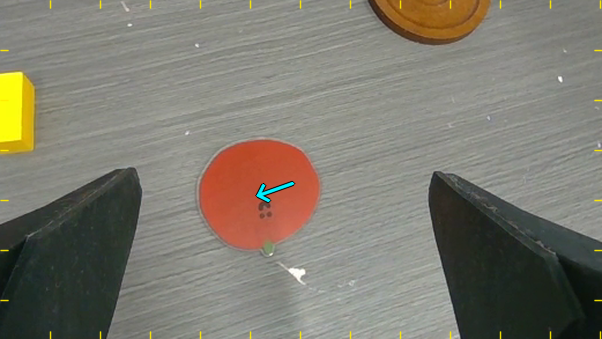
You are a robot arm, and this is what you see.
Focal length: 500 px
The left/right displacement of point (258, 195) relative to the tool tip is 2.1cm left.
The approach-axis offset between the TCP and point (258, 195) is 10.6cm.
